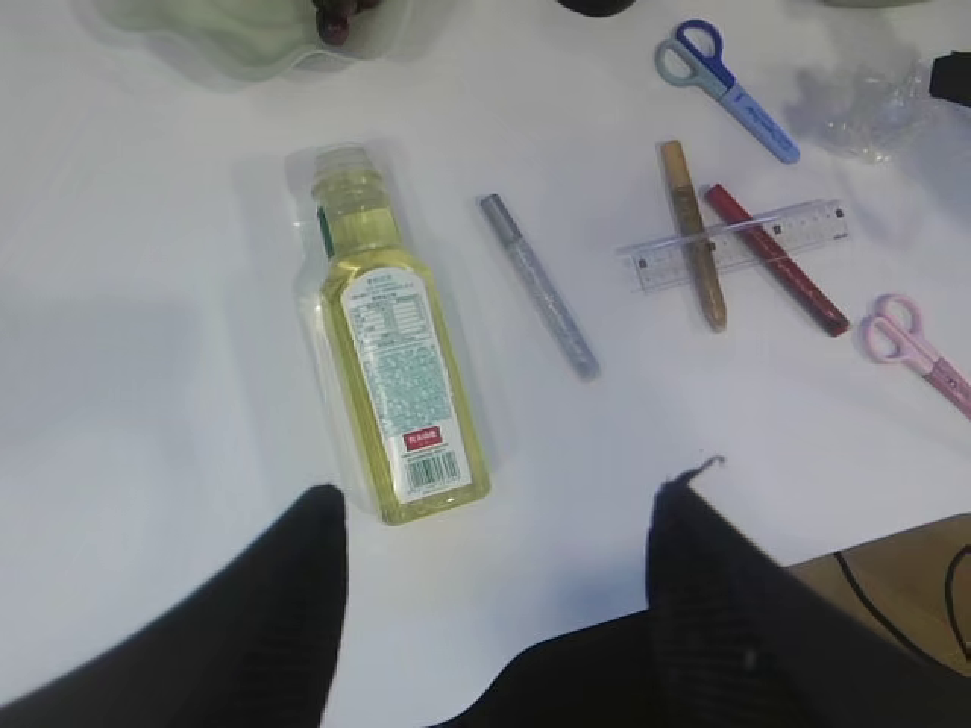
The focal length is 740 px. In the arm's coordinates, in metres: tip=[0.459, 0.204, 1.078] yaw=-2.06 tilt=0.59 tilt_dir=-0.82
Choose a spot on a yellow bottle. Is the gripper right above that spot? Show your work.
Yellow bottle: at (392, 373)
Spot straight below the gripper: (379, 497)
Gap right in the image ≈ 0.003 m
Gap up in the image ≈ 0.060 m
Image right, in the arm's axes = (cos(yaw), sin(yaw)) = (cos(-2.06), sin(-2.06)) = (-0.470, -0.883)
Image up, in the arm's axes = (-sin(yaw), cos(yaw)) = (0.883, -0.470)
Move = gap right · image right + gap up · image up = 0.003 · (-0.470, -0.883) + 0.060 · (0.883, -0.470) = (0.052, -0.031) m
Target = tip + move = (0.459, 0.204) + (0.052, -0.031) = (0.511, 0.173) m
Length of the move = √(0.052² + (-0.031)²) = 0.061 m
Lined up (within 0.02 m)? 0.061 ≥ 0.02, so no
